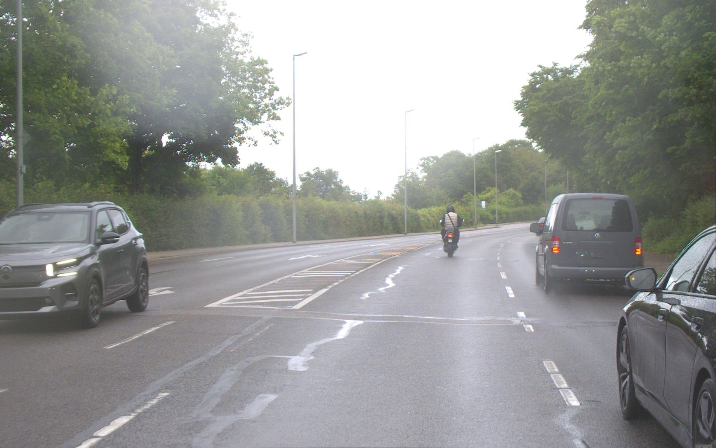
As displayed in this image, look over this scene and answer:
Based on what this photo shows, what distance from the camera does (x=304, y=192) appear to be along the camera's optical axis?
226ft

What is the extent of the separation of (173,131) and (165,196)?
2628 mm

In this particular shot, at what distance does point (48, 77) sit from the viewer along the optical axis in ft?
130

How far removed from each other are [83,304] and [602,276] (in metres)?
9.81

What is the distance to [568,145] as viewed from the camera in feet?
232

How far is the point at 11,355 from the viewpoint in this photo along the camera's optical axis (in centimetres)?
1319

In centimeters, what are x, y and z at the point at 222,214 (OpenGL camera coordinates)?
(-595, 25, -5711)

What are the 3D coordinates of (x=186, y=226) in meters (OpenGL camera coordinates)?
(-6.70, -0.26, -50.75)

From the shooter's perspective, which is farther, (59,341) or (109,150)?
(109,150)

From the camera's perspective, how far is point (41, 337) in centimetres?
1536

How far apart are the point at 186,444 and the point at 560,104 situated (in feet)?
205

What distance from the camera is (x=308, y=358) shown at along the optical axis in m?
13.0

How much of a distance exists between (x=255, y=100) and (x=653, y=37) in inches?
786

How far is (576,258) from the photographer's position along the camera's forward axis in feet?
72.8

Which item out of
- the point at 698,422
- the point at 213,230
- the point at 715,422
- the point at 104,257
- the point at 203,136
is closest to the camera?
the point at 698,422

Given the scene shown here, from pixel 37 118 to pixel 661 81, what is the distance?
18.0 m

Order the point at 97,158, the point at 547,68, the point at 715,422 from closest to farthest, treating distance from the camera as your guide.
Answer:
1. the point at 715,422
2. the point at 97,158
3. the point at 547,68

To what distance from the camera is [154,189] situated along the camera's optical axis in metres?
51.9

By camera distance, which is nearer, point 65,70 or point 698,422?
point 698,422

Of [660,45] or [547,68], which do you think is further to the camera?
[547,68]

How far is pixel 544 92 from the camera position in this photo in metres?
72.1

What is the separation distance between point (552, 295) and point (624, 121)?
2285cm

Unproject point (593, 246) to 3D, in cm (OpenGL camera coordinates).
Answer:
(411, -46, -2202)
